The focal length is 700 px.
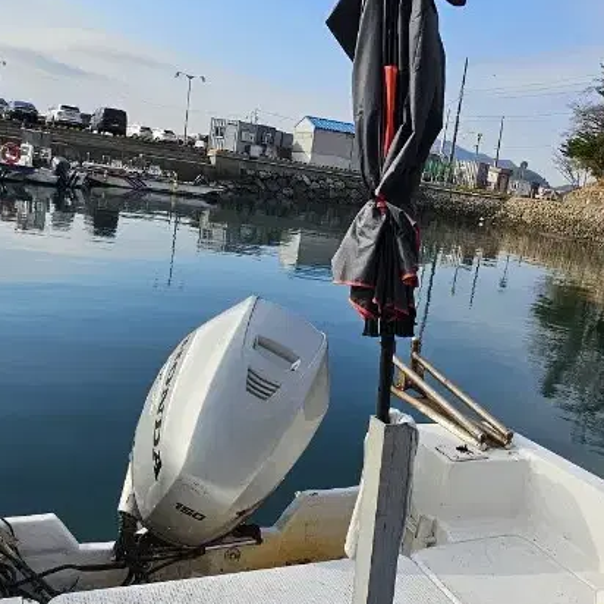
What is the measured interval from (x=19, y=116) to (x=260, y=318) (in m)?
52.7

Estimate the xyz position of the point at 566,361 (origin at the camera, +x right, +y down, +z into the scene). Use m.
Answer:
(5.44, 1.20, 14.42)

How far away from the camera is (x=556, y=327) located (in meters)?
17.5

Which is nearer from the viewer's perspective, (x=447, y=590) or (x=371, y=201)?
(x=371, y=201)

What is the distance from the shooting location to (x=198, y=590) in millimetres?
2885

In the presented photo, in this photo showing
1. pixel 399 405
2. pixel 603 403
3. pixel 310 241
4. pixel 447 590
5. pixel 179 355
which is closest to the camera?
pixel 447 590

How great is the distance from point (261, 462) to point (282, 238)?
26718 mm

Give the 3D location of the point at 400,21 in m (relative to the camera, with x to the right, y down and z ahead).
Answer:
(0.27, -0.76, 1.88)

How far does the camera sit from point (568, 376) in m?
13.4

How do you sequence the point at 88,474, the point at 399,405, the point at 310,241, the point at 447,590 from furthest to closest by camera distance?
1. the point at 310,241
2. the point at 399,405
3. the point at 88,474
4. the point at 447,590

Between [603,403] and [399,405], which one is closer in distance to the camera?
[399,405]

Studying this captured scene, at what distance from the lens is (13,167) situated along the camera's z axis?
38.0m

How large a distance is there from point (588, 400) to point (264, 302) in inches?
365

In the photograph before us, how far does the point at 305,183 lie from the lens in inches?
2060

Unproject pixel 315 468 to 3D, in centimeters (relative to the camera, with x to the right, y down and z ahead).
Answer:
(16, 183, 782)

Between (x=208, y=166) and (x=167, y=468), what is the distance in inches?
1931

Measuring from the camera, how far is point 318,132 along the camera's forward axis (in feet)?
197

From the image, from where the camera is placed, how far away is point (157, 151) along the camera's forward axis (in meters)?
51.8

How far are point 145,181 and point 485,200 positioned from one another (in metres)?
24.6

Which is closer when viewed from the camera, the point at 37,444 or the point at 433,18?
the point at 433,18

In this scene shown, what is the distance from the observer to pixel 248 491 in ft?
12.3

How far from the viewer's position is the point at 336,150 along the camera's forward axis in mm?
60444

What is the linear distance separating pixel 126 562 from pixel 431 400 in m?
2.14
